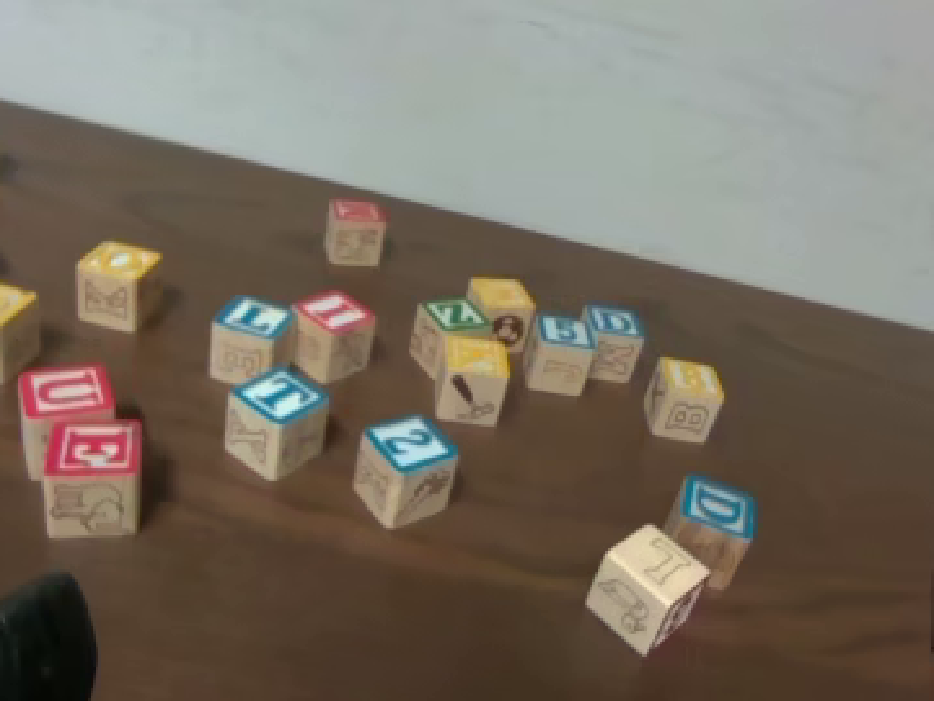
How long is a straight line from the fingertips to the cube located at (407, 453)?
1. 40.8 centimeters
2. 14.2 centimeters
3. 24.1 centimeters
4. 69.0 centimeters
3.
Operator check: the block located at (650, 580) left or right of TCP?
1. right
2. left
1.
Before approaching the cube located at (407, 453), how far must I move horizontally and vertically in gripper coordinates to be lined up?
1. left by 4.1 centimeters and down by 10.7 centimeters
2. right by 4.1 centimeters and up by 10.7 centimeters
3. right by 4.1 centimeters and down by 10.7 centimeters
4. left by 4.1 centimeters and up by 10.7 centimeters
1.
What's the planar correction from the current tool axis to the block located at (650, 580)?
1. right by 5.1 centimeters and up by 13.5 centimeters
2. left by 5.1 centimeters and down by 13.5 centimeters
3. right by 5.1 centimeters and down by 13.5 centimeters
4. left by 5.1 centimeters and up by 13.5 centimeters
3.
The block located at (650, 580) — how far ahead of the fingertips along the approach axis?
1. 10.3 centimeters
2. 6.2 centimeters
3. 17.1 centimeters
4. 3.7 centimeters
3.
